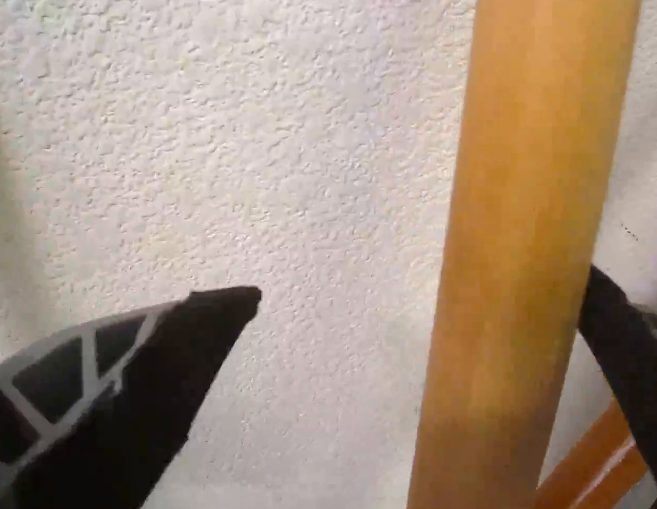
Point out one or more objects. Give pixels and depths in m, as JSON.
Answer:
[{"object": "dowel", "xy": [546, 84], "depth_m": 0.082}]

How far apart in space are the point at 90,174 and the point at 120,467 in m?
0.141

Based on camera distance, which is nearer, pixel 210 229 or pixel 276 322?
pixel 210 229

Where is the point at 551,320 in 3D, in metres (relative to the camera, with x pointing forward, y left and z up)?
(0.095, -0.042, -0.014)

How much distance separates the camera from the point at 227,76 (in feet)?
0.574

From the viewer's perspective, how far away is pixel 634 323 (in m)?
0.087

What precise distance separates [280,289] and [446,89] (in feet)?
0.386

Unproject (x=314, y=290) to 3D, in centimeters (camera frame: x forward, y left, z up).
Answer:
(24.5, 0.7, -1.7)

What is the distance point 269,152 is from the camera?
19.6 centimetres

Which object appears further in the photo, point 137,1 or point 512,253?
point 137,1

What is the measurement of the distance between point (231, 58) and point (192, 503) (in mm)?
311

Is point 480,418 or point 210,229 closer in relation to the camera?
point 480,418

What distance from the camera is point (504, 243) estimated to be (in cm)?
9.0

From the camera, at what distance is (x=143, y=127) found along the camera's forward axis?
0.185 m

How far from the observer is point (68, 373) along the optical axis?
0.084 meters

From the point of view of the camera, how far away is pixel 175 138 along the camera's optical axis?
189 millimetres

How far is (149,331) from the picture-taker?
0.299ft
